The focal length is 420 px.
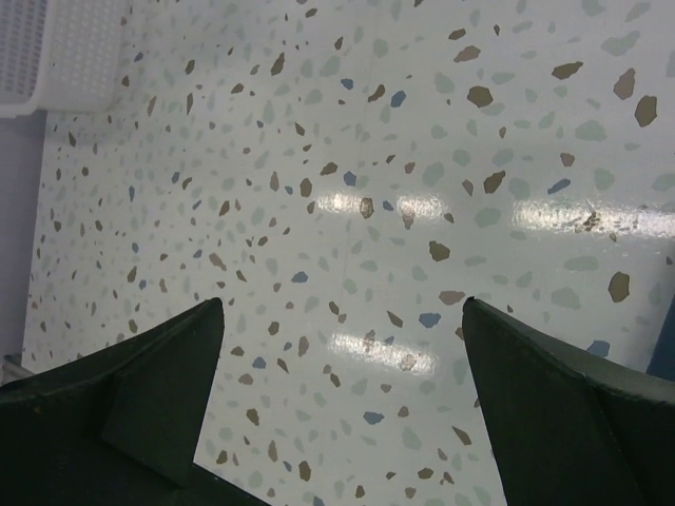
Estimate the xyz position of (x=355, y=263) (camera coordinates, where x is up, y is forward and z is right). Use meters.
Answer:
(-0.003, 0.379, 0.009)

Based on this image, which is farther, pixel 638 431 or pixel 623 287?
pixel 623 287

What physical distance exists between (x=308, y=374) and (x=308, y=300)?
0.233 feet

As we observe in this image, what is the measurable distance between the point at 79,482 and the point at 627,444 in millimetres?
90

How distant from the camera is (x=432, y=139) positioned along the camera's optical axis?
13.65 inches

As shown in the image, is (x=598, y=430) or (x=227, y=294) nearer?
(x=598, y=430)

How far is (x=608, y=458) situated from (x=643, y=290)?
0.840ft

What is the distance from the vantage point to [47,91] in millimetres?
481

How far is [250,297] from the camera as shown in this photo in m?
0.440

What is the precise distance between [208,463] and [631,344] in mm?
429

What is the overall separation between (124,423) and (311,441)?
343 millimetres

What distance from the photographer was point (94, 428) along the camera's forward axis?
2.88 inches

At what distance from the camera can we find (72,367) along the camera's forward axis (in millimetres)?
86

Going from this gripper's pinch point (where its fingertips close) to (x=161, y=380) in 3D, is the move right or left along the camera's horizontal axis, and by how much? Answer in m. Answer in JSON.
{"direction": "left", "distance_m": 0.043}

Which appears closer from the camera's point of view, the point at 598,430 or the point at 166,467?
the point at 598,430

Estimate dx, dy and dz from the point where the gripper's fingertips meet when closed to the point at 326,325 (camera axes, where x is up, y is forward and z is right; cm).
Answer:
(-4.4, 24.2, -1.7)

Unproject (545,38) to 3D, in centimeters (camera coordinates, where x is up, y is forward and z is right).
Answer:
(16.5, 30.6, 14.9)

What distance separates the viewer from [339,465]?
380 mm

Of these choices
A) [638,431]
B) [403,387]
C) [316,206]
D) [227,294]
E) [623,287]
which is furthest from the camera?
[227,294]

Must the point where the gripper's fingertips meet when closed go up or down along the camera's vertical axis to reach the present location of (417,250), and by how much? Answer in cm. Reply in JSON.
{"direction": "up", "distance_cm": 2.6}

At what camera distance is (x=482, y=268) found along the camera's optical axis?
32.3 cm

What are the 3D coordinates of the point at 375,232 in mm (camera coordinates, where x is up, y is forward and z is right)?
(24, 370, 27)

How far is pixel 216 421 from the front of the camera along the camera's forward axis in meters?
0.457

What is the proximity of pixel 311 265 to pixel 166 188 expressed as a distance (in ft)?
0.788

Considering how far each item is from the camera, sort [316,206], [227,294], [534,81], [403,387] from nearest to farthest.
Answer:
[534,81], [403,387], [316,206], [227,294]

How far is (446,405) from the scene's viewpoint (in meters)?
0.333

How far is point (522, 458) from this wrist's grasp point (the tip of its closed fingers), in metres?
0.073
